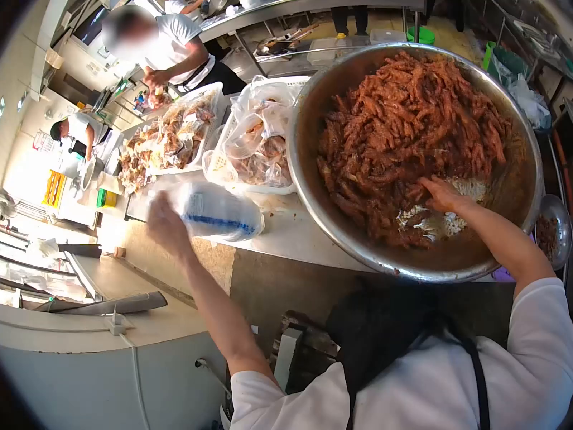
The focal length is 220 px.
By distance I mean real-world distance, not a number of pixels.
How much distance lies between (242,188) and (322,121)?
0.994 ft

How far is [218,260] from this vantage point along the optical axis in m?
1.761

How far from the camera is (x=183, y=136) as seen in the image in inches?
29.30

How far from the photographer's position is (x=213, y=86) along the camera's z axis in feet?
2.706

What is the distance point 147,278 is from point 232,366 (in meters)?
2.229

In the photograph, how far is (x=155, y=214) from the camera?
36.2 cm

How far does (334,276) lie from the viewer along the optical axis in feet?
4.494

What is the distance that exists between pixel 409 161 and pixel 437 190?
0.362ft

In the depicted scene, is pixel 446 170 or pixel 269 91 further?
pixel 269 91

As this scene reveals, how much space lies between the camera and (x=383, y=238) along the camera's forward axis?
0.499 meters

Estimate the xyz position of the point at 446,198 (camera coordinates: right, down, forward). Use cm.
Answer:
(36.4, -3.4, 40.4)

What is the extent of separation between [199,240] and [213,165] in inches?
55.11

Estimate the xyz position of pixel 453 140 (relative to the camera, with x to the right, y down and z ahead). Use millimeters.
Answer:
(446, -199, 442)

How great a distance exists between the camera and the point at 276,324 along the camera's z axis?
139.5cm

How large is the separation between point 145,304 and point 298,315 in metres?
0.938

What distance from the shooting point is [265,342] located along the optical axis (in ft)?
4.497

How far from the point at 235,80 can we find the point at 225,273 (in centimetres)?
141.5

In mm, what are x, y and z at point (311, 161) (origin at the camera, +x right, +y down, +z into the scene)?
(64, -136, 545)

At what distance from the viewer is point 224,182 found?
0.654 metres
